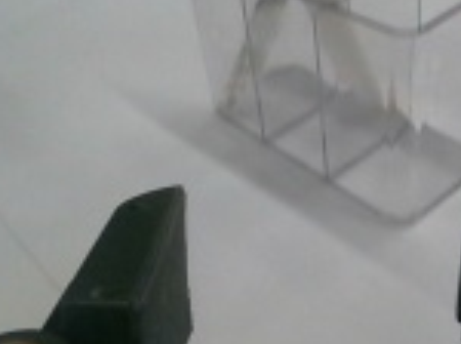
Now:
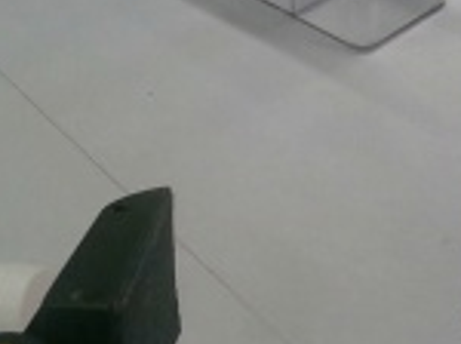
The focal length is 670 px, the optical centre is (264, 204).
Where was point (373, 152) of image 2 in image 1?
out of view
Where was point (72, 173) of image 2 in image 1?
out of view
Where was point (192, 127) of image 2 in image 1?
[222, 321]
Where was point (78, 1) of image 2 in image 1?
[103, 157]
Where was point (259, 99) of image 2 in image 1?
[293, 285]
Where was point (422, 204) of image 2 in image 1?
out of view
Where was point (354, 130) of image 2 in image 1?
[396, 327]
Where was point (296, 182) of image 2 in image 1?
out of view
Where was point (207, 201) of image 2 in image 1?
out of view
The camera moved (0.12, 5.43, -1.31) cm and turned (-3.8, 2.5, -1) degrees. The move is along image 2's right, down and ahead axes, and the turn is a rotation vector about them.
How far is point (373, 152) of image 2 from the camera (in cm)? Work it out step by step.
In image 1: out of view, so can't triangulate
Depth by eye ≈ 23.5 cm
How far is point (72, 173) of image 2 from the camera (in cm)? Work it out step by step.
In image 1: out of view, so can't triangulate
Depth by eye ≈ 23.8 cm
